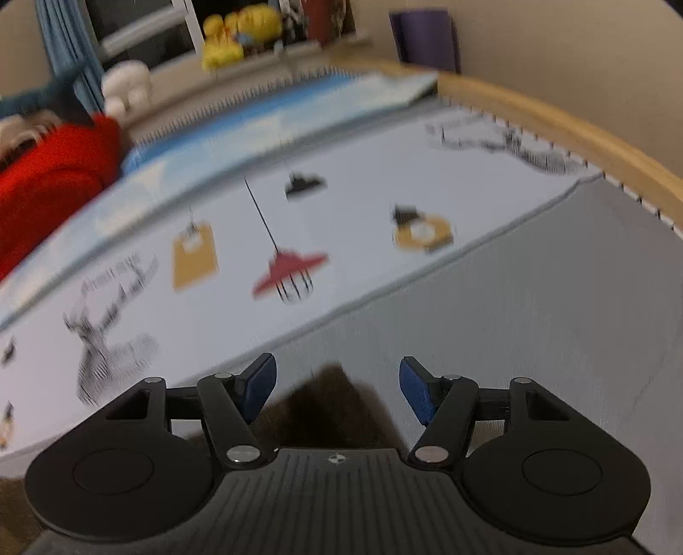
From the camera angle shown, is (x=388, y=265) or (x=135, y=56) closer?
(x=388, y=265)

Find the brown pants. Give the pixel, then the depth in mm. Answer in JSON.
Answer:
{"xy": [333, 405], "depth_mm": 207}

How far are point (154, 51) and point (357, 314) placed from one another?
2.137 metres

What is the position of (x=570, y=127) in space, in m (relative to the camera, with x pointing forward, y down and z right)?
(0.340, -0.238, 0.347)

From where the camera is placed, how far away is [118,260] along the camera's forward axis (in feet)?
1.363

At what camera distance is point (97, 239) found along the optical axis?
0.479 metres

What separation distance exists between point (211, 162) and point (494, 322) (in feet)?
1.857

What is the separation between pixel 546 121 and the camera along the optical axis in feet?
1.230

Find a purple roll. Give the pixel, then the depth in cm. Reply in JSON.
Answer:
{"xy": [427, 38], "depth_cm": 81.4}

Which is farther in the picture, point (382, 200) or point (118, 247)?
point (118, 247)

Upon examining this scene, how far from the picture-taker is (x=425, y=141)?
0.447 meters

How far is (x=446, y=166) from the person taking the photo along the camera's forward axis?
15.11 inches

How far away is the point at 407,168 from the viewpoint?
1.306ft

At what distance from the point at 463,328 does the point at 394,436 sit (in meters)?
0.094

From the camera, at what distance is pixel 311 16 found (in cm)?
92.8

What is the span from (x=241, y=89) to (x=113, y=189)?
66.2 cm

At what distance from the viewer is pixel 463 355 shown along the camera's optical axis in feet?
0.688

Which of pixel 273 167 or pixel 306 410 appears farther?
pixel 273 167

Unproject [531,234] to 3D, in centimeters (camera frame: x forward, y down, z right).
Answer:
(27.2, -5.2, 18.9)
